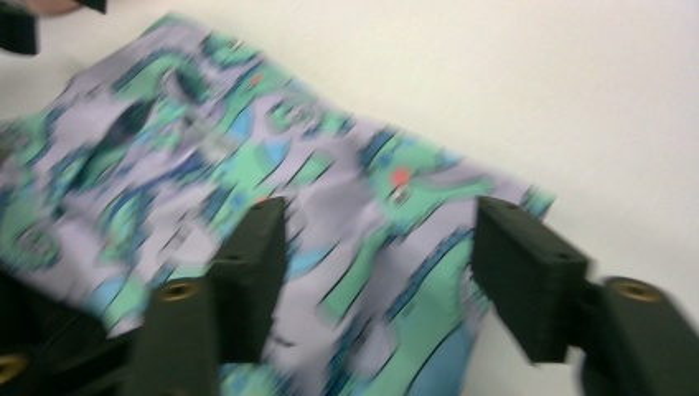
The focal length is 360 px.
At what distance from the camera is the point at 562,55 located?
23.8cm

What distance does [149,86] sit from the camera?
25.0 cm

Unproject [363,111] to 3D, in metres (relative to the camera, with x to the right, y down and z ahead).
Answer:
(0.009, -0.053, 0.221)

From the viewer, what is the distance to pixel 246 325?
0.072 metres

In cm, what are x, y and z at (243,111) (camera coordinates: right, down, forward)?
(-6.8, -5.5, 23.0)

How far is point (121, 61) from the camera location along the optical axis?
26.8cm

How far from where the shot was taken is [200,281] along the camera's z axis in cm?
7.0

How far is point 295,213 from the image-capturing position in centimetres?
18.0

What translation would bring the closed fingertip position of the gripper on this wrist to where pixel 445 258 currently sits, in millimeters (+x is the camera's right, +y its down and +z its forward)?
(33, 19, 40)

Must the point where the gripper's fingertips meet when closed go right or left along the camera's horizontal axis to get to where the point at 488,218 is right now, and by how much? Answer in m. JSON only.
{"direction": "right", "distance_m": 0.026}

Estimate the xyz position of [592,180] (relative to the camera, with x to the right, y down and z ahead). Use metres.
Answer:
(0.124, -0.009, 0.181)

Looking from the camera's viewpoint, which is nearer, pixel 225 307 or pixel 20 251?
pixel 225 307

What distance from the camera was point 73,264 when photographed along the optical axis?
7.11 inches

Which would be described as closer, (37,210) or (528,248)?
(528,248)

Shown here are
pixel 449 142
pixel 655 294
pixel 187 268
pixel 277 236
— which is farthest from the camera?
pixel 449 142

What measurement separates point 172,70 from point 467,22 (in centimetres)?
21.9

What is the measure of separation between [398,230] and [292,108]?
0.111 m

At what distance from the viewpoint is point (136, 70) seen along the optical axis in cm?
26.0

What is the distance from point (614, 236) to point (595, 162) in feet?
0.147

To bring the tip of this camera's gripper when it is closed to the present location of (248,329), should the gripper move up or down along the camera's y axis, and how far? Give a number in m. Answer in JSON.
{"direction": "down", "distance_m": 0.020}

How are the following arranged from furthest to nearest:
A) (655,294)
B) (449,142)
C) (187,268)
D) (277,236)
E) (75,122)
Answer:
(75,122)
(449,142)
(187,268)
(277,236)
(655,294)

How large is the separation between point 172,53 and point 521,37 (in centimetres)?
25.3

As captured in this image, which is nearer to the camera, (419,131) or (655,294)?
(655,294)

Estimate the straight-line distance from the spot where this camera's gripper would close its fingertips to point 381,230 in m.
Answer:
0.058

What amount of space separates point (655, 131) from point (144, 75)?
32.5 cm

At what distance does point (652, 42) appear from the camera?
0.237 meters

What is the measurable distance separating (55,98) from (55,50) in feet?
0.251
